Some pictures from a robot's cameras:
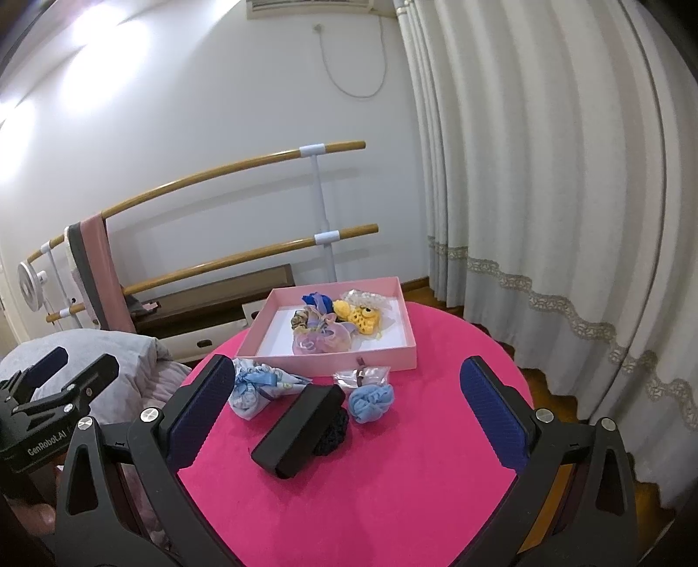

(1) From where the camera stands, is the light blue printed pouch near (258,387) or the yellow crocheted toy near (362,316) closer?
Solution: light blue printed pouch
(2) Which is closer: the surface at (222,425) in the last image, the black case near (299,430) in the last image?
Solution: black case near (299,430) in the last image
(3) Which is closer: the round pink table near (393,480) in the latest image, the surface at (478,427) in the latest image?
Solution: round pink table near (393,480) in the latest image
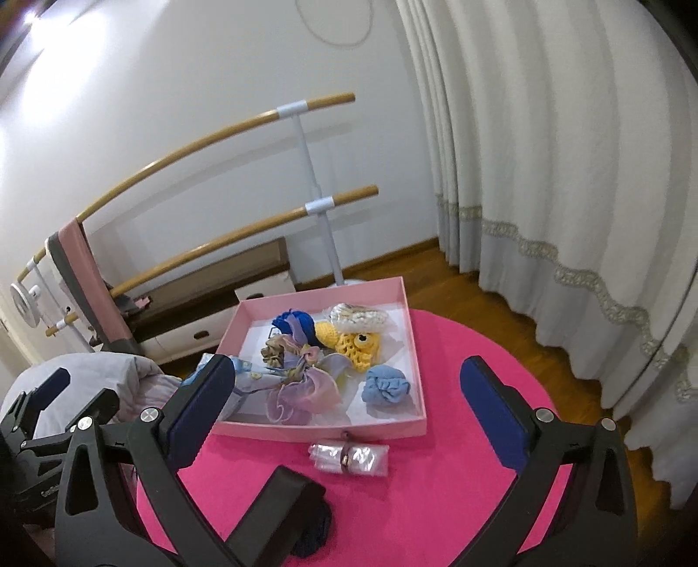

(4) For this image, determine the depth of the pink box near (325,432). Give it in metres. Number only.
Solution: 0.251
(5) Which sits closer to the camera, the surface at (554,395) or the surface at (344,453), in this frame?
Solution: surface at (344,453)
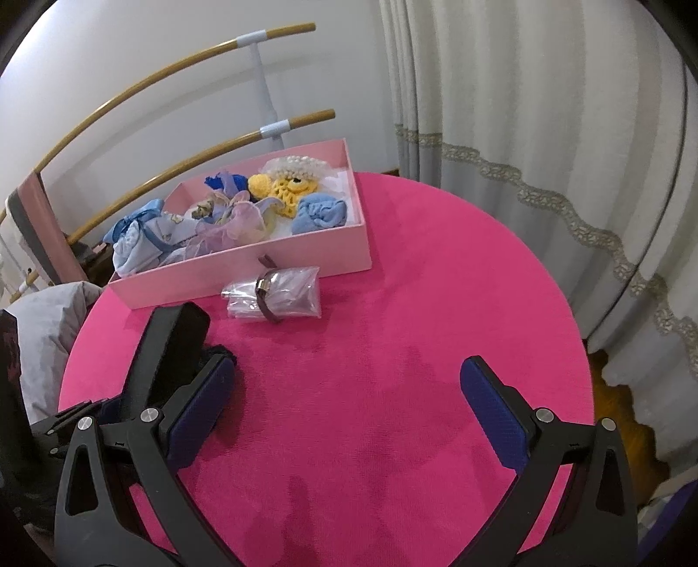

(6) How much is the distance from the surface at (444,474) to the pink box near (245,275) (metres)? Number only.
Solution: 0.213
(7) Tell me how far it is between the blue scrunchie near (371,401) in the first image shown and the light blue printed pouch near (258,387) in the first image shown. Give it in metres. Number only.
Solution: 0.153
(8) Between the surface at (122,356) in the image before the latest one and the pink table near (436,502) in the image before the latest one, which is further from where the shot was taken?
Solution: surface at (122,356) in the image before the latest one
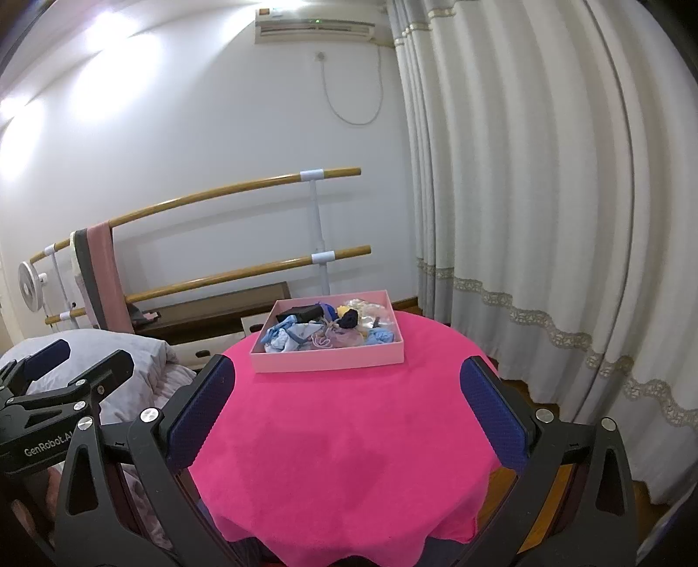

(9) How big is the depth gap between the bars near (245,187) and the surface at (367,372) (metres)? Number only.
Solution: 0.872
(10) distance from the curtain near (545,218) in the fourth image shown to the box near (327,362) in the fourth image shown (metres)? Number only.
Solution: 1.030
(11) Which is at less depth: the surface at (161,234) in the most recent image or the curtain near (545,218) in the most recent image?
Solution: curtain near (545,218) in the most recent image
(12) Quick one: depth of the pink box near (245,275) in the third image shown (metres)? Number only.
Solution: 0.224
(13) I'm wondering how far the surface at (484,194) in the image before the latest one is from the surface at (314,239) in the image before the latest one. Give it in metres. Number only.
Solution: 1.114
